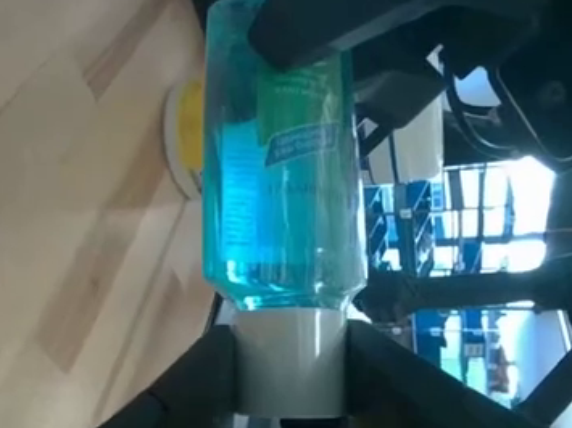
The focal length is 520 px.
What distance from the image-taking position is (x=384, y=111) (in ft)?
0.579

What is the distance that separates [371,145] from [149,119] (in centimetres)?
23.3

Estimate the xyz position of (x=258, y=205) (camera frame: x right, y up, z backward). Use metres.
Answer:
(-0.005, 0.002, -0.101)

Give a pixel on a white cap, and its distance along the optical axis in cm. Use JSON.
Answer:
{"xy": [290, 359], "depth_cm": 9.3}

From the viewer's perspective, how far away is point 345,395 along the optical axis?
3.64 inches

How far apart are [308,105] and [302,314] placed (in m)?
0.041

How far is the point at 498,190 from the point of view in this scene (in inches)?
178.43

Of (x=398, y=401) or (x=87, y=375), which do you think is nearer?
(x=398, y=401)

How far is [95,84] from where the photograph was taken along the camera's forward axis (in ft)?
1.108

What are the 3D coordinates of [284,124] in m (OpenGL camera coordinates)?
(-0.001, 0.018, -0.105)

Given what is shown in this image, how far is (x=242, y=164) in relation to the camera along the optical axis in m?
0.103

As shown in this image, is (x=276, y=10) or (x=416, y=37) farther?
(x=416, y=37)

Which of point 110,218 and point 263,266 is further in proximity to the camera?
point 110,218

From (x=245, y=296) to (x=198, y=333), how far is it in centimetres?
38.3

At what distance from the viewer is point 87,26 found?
1.099 ft

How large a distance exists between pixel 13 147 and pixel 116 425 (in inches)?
9.59

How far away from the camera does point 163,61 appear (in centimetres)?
43.6

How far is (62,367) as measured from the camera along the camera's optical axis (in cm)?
28.3
